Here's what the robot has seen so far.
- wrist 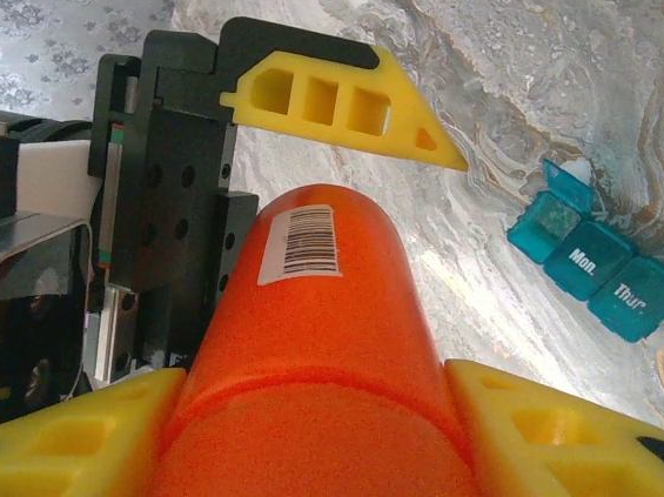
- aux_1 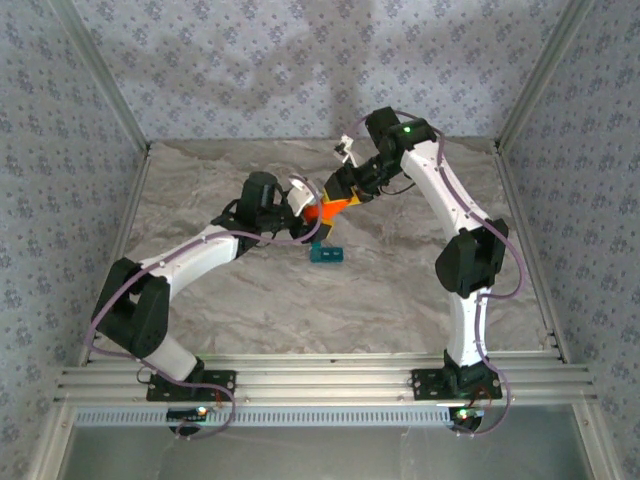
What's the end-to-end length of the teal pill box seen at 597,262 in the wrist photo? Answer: 0.041 metres
